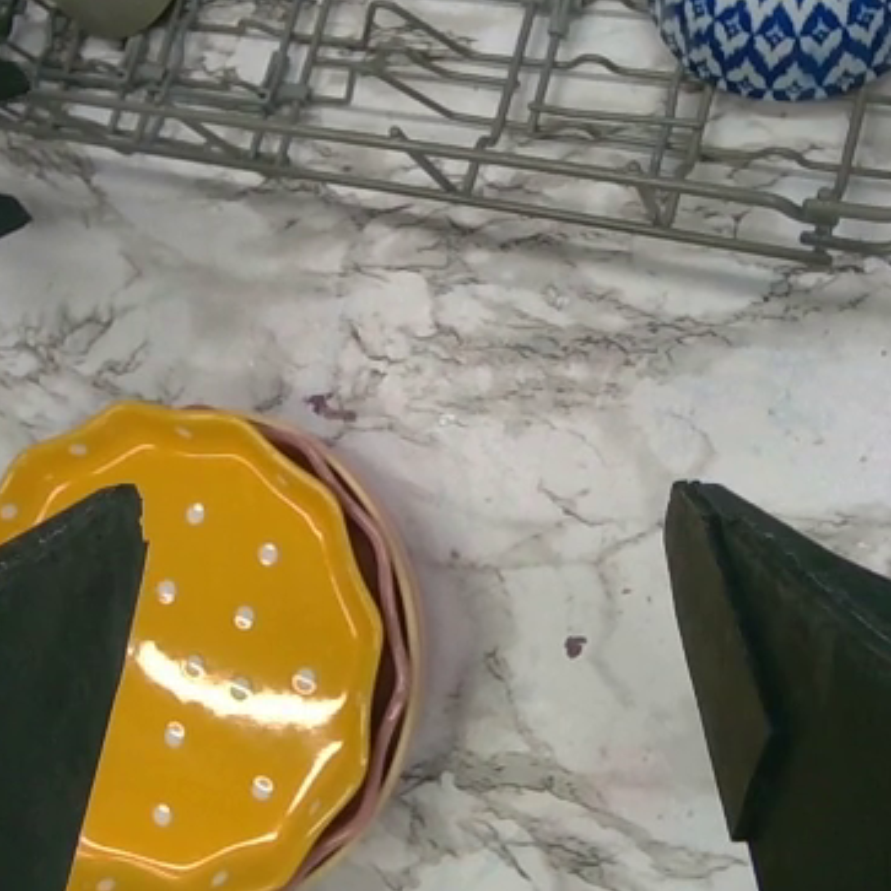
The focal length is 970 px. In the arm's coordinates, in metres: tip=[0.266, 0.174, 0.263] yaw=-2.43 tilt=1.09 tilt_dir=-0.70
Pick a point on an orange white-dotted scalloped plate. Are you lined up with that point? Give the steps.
Orange white-dotted scalloped plate: at (234, 749)
Spot straight below the gripper: (632, 546)
Gap right in the image ≈ -0.149 m
Gap up in the image ≈ -0.075 m
Image right, in the arm's axes = (cos(yaw), sin(yaw)) = (cos(-2.43), sin(-2.43)) = (-0.757, -0.653)
Image up, in the arm's axes = (-sin(yaw), cos(yaw)) = (0.653, -0.757)
Move = gap right × image right + gap up × image up = -0.149 × (-0.757, -0.653) + (-0.075) × (0.653, -0.757) = (0.064, 0.154) m
Target = tip + move = (0.266, 0.174) + (0.064, 0.154) = (0.330, 0.328) m
Distance to move = √(0.064² + 0.154²) = 0.167 m
Lined up (within 0.02 m)? 0.167 ≥ 0.02, so no
